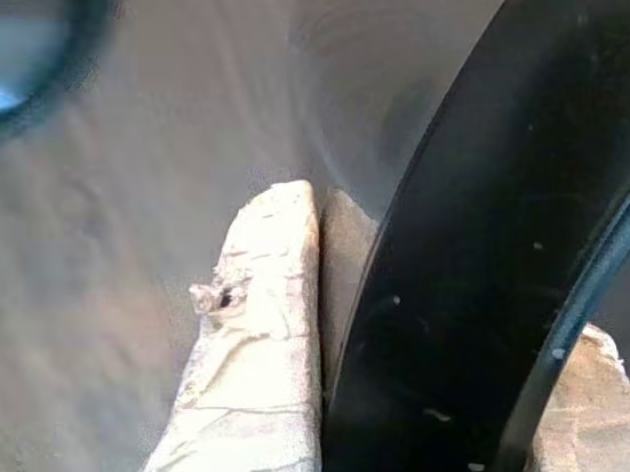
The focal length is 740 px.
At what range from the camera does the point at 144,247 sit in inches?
19.02

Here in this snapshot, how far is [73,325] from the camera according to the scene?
0.498 m

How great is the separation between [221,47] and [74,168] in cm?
12.0

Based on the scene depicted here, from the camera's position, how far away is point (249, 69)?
0.456 metres

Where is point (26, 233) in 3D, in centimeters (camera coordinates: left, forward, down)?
(18.7, 48.1, -0.1)

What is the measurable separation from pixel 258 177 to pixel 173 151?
2.21 inches

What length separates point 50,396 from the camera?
0.512 metres

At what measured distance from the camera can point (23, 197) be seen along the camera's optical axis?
47.5 cm

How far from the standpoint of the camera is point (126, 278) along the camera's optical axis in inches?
19.24

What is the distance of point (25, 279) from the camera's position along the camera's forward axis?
0.489 meters

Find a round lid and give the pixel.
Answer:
(503, 181)

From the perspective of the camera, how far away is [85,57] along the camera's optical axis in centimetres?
45.4

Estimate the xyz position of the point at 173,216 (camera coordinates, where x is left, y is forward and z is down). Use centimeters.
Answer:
(9.1, 47.8, -1.2)

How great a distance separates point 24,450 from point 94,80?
0.873 ft
